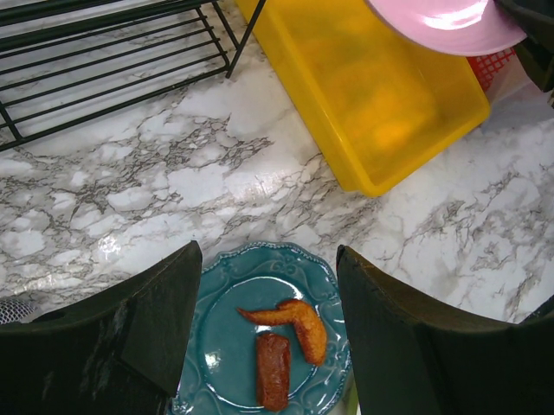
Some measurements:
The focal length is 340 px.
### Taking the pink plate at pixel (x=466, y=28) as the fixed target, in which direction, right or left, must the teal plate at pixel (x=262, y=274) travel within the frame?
right

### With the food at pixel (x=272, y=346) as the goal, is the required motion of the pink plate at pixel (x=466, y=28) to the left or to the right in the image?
left

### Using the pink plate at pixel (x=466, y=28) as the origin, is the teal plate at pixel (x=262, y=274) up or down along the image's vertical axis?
down

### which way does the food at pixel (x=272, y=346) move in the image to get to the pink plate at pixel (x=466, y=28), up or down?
up

